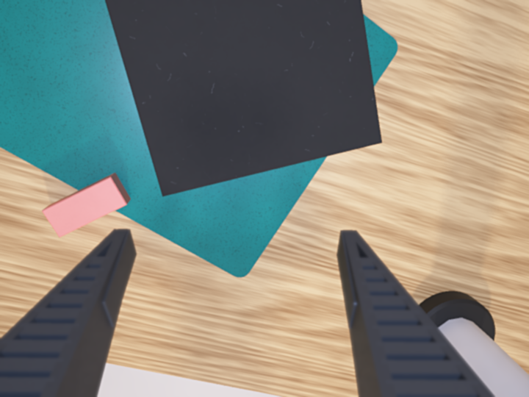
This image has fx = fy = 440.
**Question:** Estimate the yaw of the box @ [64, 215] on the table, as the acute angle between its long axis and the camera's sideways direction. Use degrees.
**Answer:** 25

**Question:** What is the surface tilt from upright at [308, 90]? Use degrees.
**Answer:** 90

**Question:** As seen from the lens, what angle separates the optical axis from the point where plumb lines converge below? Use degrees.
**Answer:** 16

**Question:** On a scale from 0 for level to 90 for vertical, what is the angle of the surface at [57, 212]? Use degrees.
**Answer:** 0

